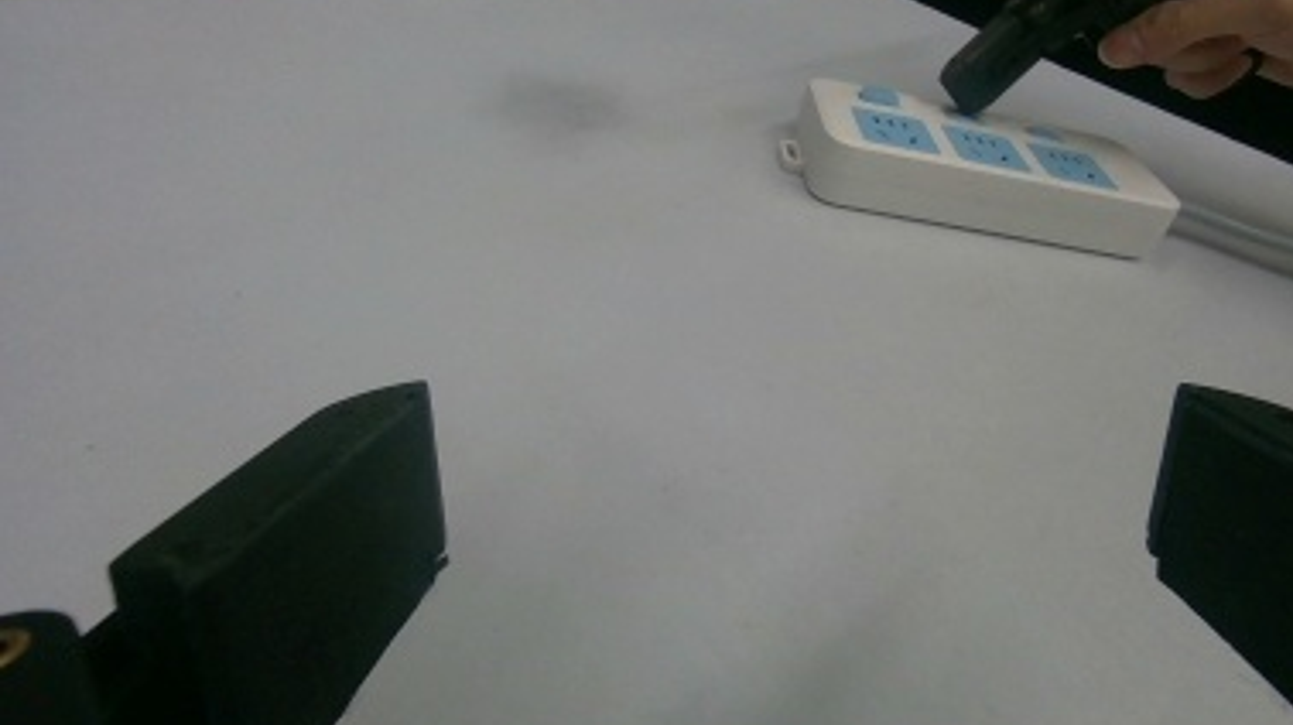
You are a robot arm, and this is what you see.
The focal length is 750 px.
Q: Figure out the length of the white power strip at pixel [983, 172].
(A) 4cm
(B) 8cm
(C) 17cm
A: (C) 17cm
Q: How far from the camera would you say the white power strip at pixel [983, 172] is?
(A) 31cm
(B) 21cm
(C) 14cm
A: (A) 31cm
